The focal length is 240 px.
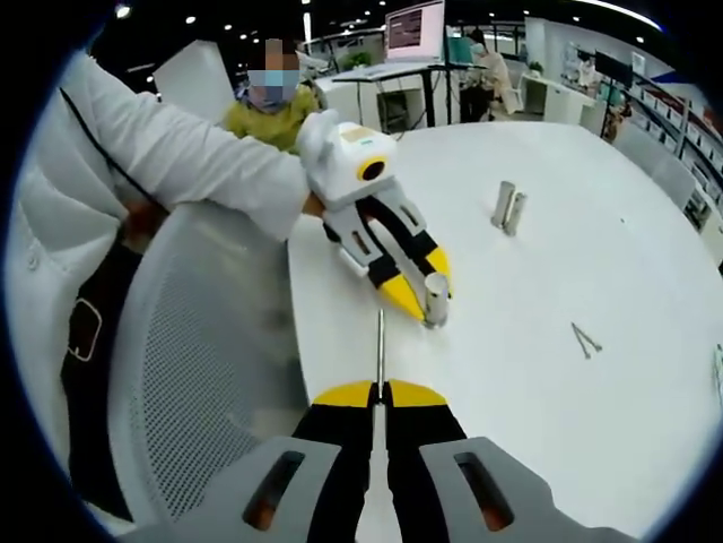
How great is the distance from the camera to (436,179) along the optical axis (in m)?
0.379

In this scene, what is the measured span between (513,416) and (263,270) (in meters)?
0.328

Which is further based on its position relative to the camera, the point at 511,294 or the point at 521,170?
the point at 521,170

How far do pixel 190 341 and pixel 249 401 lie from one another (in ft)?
0.267

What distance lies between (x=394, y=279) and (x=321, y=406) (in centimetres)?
14.2

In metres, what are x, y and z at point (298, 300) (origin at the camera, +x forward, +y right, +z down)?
(0.273, -0.087, 0.029)

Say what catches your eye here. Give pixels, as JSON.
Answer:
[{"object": "thin cotter pin", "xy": [380, 338]}, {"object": "mesh chair", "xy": [193, 338]}]

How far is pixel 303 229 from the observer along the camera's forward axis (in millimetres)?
352

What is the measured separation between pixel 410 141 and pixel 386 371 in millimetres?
498

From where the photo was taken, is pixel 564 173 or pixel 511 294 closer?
pixel 511 294

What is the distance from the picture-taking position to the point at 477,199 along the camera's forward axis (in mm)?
331

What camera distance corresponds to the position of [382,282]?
206 millimetres

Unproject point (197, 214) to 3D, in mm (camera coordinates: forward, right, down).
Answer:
(223, -209, -73)

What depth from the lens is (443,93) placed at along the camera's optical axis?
1.511m

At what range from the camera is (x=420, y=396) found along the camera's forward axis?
0.086m

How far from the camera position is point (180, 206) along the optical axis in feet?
0.660

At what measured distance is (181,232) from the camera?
19.8 centimetres

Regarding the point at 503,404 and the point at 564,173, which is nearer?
the point at 503,404
